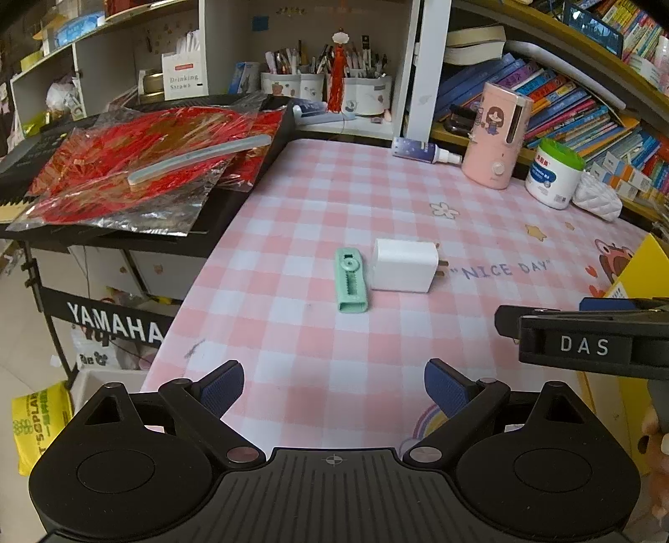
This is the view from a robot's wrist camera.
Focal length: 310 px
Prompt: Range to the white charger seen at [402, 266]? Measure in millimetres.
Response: The depth is 254 millimetres.

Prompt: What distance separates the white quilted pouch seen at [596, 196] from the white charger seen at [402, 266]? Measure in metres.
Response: Around 0.487 metres, point to point.

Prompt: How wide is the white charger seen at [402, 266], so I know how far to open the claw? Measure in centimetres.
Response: About 5.6 centimetres.

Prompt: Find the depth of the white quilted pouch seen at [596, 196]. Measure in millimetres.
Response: 416 millimetres from the camera.

